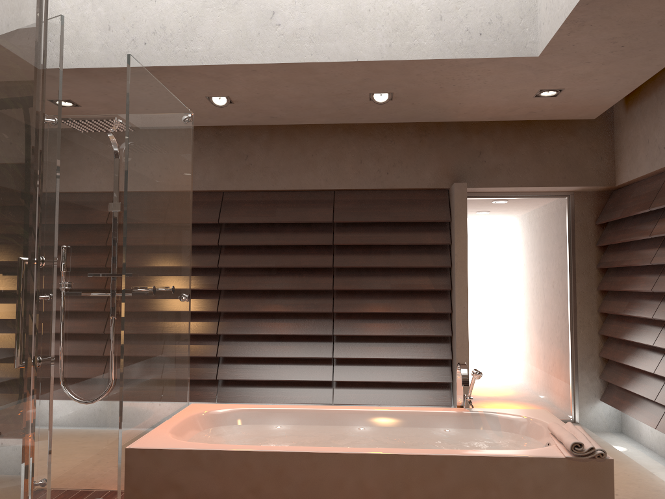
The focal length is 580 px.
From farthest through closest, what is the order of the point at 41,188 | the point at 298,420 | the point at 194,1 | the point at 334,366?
the point at 334,366 > the point at 194,1 > the point at 298,420 > the point at 41,188

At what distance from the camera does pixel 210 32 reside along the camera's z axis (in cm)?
346

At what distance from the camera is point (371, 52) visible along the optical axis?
3.39 m

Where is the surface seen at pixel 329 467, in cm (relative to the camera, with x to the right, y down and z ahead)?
(-1, 90, 237)

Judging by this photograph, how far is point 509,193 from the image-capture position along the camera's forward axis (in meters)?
5.09

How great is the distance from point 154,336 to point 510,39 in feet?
8.40

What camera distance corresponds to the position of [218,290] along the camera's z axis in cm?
499

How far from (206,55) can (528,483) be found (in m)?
2.85

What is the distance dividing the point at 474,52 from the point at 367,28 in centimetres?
64

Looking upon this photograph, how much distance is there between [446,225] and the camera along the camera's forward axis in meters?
4.87

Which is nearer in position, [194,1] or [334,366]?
[194,1]

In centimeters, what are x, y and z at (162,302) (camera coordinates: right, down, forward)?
(-86, 27, 291)

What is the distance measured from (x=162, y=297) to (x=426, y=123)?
2919 millimetres

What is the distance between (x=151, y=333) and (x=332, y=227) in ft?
7.90

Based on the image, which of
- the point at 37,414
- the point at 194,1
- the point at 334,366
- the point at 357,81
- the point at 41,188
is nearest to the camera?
the point at 41,188

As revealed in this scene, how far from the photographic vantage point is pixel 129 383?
8.25 ft

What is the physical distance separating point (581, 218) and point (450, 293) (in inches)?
53.1

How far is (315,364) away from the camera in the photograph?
15.9 feet

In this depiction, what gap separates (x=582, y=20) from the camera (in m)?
2.86

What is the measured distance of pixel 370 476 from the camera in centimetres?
235

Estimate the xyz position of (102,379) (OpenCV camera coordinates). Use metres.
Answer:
(-1.34, 0.76, 3.36)

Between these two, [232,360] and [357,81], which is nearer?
[357,81]
